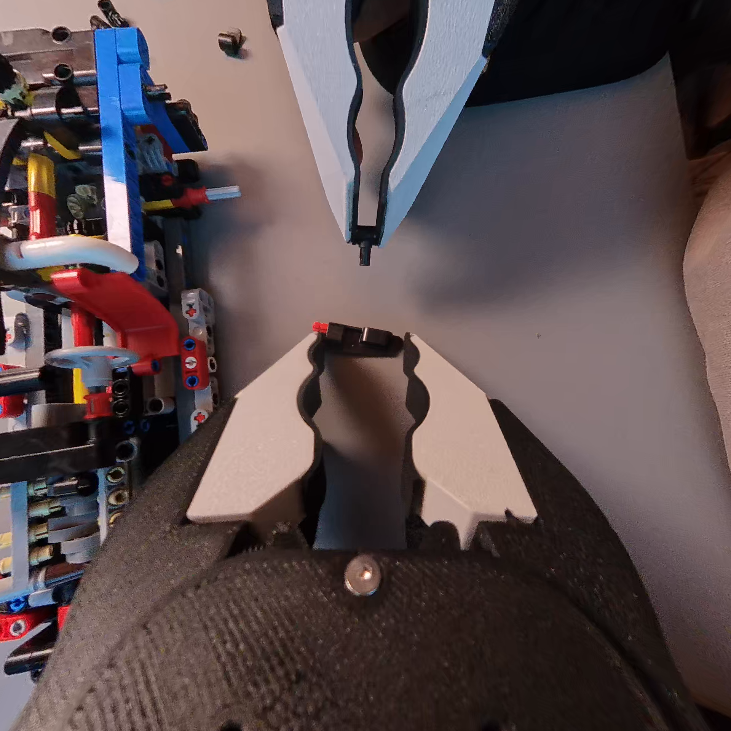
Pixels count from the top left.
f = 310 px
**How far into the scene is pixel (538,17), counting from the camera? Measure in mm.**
156 mm.

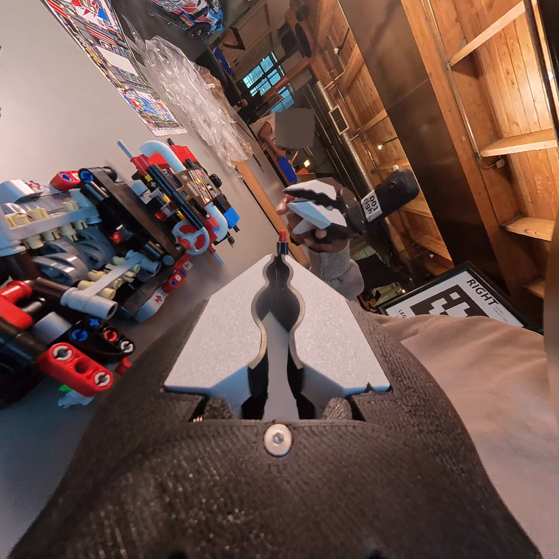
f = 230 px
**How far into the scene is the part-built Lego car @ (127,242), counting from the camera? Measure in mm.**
124 mm.

